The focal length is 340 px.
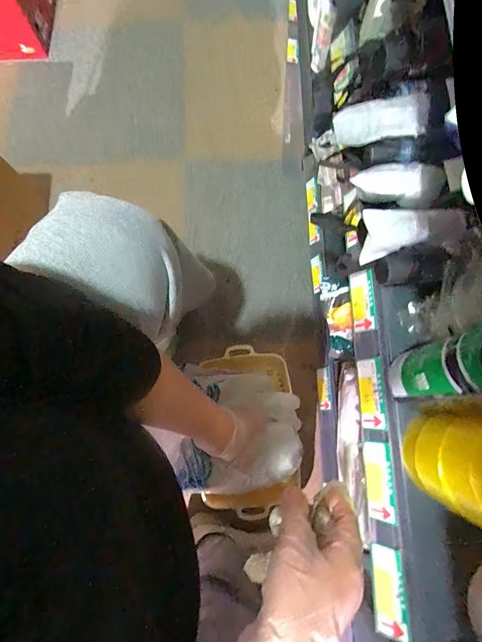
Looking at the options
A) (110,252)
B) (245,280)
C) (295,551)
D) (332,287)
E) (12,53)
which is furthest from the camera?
(12,53)

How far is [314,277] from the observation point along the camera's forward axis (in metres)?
0.786

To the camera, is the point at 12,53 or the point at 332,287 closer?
the point at 332,287

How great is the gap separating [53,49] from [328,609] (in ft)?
4.873

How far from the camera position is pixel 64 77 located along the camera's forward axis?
1.093m

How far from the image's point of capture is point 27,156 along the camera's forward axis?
1267 mm

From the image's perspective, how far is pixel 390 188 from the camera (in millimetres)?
389

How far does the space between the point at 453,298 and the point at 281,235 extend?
53.5 cm

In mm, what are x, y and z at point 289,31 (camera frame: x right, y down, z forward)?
(157, -945, 1096)

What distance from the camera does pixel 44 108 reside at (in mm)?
1166

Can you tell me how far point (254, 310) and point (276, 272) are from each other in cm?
11.3

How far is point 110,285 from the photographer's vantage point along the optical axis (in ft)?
1.071

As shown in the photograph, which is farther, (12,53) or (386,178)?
(12,53)

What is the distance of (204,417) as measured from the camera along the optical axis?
17.91 inches

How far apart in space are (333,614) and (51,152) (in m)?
1.555

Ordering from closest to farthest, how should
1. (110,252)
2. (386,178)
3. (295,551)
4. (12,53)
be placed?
(295,551) < (110,252) < (386,178) < (12,53)

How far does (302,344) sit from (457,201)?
0.465 m

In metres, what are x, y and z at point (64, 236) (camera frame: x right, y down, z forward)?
(-0.164, -0.078, 0.312)

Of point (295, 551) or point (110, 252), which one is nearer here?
point (295, 551)

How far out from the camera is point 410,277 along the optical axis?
15.99 inches

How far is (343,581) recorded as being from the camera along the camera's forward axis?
10.42 inches

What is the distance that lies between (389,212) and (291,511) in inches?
12.66

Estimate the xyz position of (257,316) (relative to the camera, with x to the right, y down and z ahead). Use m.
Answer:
(0.041, -0.012, 0.830)
